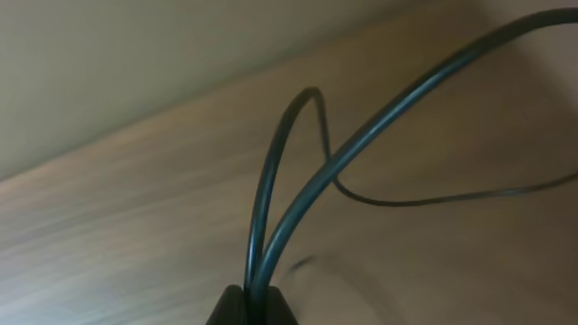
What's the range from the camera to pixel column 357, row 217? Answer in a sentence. In this image, the depth of pixel column 357, row 217 is roughly 41.6 centimeters.
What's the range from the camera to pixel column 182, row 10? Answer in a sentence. In this image, the depth of pixel column 182, row 10 is roughly 42.4 centimeters.
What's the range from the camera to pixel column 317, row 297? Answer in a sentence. In this image, the depth of pixel column 317, row 297 is roughly 38.8 centimeters.
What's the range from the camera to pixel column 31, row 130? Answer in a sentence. In this image, the depth of pixel column 31, row 130 is roughly 47.2 centimeters.
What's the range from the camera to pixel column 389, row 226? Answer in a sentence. In this image, the depth of pixel column 389, row 226 is roughly 40.8 centimeters.
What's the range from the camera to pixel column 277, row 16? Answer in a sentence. In this image, the depth of pixel column 277, row 16 is roughly 48.2 centimeters.
